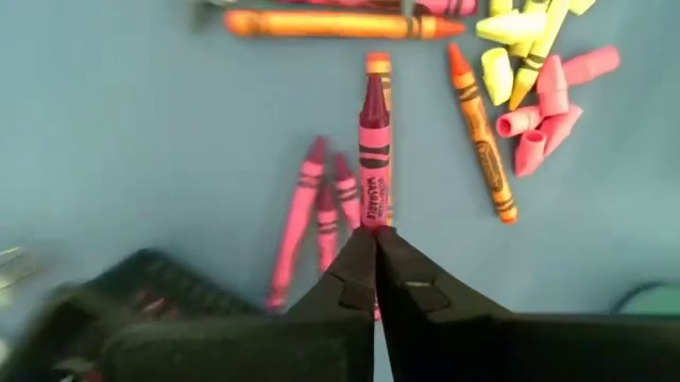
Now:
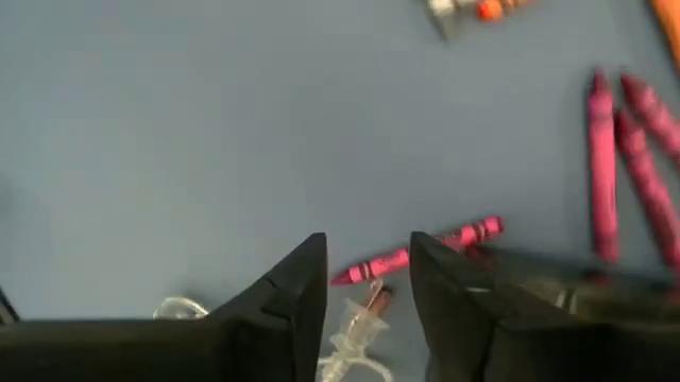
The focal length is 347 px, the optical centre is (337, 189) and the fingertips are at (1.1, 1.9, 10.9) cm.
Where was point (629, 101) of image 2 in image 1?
[336, 180]
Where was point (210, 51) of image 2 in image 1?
out of view
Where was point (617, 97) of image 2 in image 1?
[328, 170]
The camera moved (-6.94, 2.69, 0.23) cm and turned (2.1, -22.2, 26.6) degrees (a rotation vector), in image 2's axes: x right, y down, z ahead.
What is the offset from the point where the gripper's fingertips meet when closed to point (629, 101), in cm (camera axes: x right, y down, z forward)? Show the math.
In image 1: (336, 180)
Lens distortion: small
Without the rotation = (336, 180) rotated by (-2.1, 22.2, -26.6) degrees = (471, 161)
Disparity in x = 471 - 629 = -158 px
Pixels from centre = 471 - 337 = 134 px
Depth = (focal length × move right - pixels from centre × move ahead) / disparity = (347 × (-6.94) - 134 × 0.23) / (-158) = (-2408.18 - 30.82) / (-158) = -2439 / (-158) = 15.4 cm
Right of the camera ≈ 13.1 cm
Down from the camera ≈ -4.0 cm
From the fingertips = (right, down, depth) - fingertips = (13.1, -4.0, 15.4) - (1.1, 1.9, 10.9) = (12.0, -5.9, 4.5) cm
Between the fingers? no
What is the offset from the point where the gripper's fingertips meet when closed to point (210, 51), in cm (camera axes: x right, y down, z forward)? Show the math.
In image 1: out of view, so can't triangulate
Depth ≈ 16.1 cm
Right of the camera = (x - centre x) × depth / focal length = (210 - 337) × 16.1 / 347 = -5.9 cm
Down from the camera = (y - centre y) × depth / focal length = (51 - 189) × 16.1 / 347 = -6.4 cm
From the fingertips = (right, down, depth) - fingertips = (-5.9, -6.4, 16.1) - (1.1, 1.9, 10.9) = (-7.0, -8.3, 5.2) cm
Between the fingers? no
